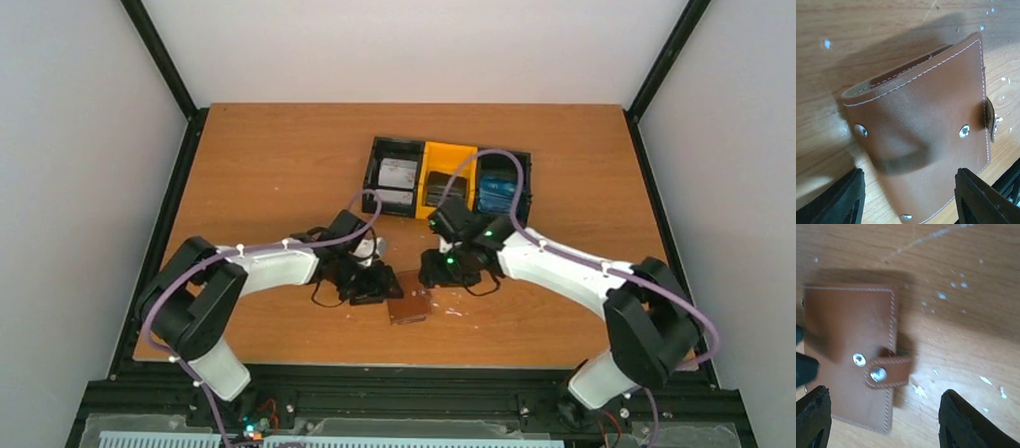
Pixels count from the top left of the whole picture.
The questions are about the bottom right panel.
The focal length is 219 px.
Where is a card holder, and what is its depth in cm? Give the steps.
Pixel: (851, 341)
Endpoints: (856, 284), (859, 426)
Apparent span = √((859 − 856)² + (426 − 284)²) = 142 px
True span ≈ 10.5 cm
Depth = focal length × true span ÷ apparent span = 219 × 10.5 ÷ 142 = 16.2 cm
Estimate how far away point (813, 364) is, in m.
0.141
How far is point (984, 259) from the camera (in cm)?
13.3
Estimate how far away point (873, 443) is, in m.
0.184
